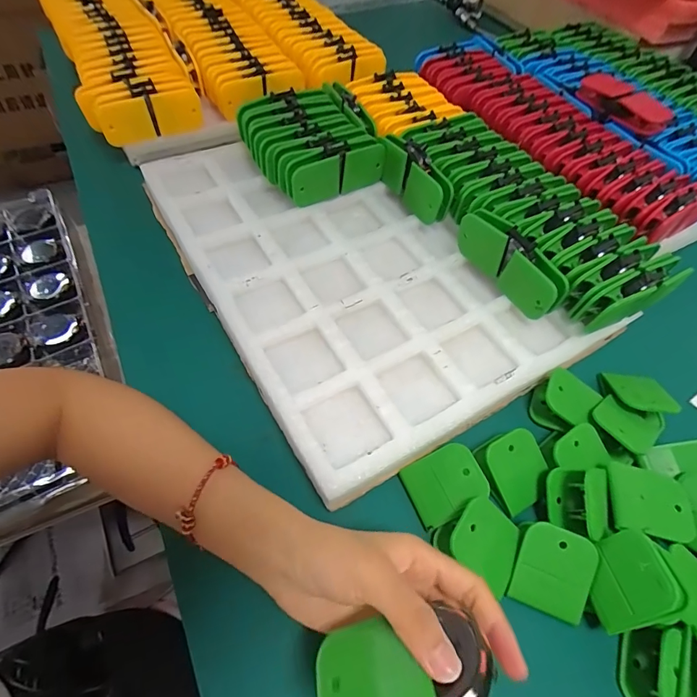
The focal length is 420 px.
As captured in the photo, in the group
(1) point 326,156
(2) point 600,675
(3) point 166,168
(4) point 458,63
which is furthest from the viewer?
(4) point 458,63

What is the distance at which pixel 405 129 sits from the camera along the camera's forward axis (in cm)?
47.2

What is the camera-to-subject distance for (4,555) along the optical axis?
21.27 inches

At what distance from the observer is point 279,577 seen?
0.240 m

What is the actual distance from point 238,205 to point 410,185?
189 millimetres

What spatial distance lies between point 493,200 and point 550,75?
0.309 m

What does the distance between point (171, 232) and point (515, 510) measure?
41.3cm

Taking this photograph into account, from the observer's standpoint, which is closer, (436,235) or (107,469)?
(107,469)

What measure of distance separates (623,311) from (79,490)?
51.2 cm

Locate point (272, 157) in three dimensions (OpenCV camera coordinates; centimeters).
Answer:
(-7.9, -19.7, 43.2)

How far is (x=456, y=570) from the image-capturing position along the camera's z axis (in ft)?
0.785

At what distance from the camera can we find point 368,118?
49.6 cm

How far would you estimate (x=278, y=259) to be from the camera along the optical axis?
0.408 metres

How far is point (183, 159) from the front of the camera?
490 mm

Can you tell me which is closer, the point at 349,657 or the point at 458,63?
the point at 349,657

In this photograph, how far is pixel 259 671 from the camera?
0.256 meters

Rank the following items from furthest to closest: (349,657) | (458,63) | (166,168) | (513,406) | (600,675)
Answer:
(458,63), (166,168), (513,406), (600,675), (349,657)

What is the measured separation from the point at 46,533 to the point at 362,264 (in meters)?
0.539

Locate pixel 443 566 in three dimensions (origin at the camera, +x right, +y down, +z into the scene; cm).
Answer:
(5.4, 12.5, 24.0)

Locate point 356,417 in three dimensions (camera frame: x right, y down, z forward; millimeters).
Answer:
(7, 54, 330)

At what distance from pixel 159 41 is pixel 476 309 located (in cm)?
52.7

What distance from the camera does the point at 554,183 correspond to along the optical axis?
43.5 centimetres

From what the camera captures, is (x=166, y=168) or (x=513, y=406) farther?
(x=166, y=168)
